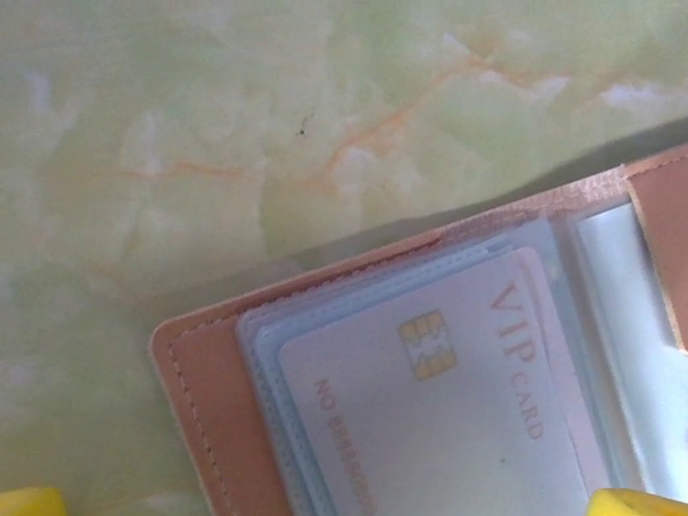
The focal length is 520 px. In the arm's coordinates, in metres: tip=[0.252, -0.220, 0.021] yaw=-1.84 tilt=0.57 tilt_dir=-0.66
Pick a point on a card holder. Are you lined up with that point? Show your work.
Card holder: pixel (626, 352)
Spot straight below the gripper: (322, 480)
Error right in the picture ≈ 0.067 m
Error up in the picture ≈ 0.023 m
Picture right, in the arm's axes = (cos(yaw), sin(yaw)) = (cos(-1.84), sin(-1.84)) = (-0.266, -0.964)
Picture up, in the arm's axes = (-sin(yaw), cos(yaw)) = (0.964, -0.266)
Move = error right * picture right + error up * picture up = 0.067 * (-0.266, -0.964) + 0.023 * (0.964, -0.266) = (0.004, -0.071) m
New position = tip + move = (0.252, -0.220) + (0.004, -0.071) = (0.256, -0.291) m
Distance to move = sqrt(0.004^2 + (-0.071)^2) = 0.071 m
Lined up (within 0.02 m)? 0.071 >= 0.02, so no
